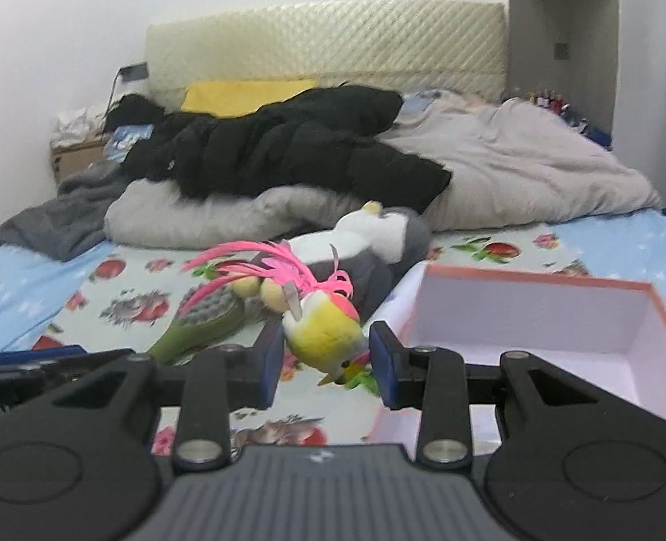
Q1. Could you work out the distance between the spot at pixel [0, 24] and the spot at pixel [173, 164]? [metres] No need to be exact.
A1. ~1.3 metres

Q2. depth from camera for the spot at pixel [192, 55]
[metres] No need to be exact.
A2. ~1.8 metres

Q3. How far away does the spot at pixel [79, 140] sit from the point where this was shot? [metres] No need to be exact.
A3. ~1.7 metres

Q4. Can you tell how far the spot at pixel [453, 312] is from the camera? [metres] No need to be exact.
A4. ~0.5 metres

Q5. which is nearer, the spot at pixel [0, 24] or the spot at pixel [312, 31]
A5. the spot at pixel [0, 24]

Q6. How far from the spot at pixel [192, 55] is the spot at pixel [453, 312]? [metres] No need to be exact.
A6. ~1.9 metres

